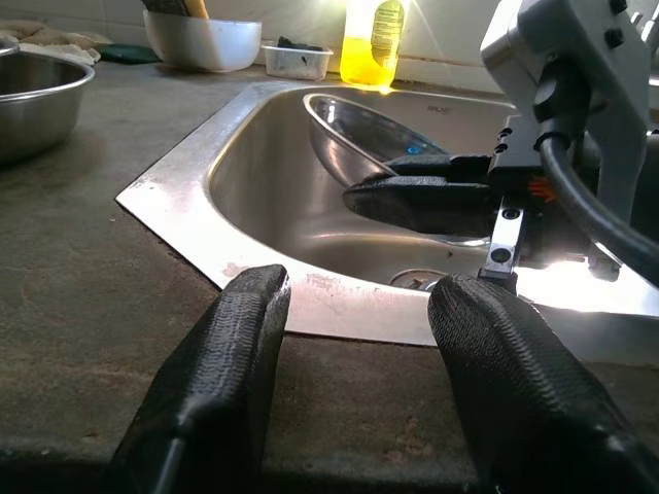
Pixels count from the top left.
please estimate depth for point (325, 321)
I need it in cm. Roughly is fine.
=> Around 11 centimeters.
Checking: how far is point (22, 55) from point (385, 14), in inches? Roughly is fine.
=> I get 14 inches.
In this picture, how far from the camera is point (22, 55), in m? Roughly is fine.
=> That's 0.25 meters.
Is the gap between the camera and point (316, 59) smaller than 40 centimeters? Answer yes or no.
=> no
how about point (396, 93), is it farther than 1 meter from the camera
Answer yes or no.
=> no
